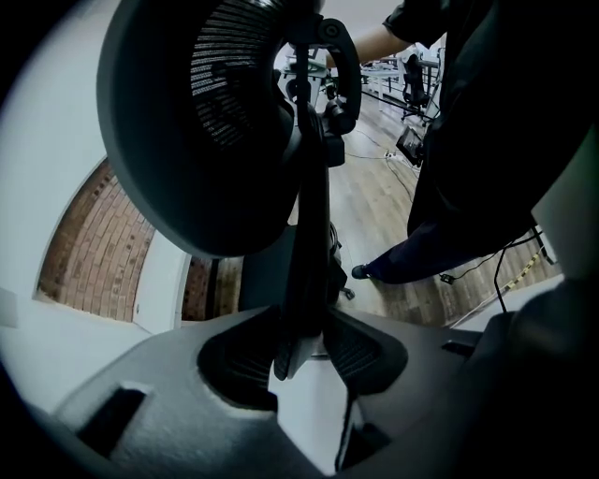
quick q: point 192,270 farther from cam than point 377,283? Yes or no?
yes
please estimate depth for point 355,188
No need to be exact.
about 54 inches
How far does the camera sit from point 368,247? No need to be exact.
about 42 inches
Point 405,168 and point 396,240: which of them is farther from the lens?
point 405,168
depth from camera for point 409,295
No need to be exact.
about 32 inches
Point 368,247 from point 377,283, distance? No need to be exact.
about 11 inches
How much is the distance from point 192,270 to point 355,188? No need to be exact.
about 72 inches
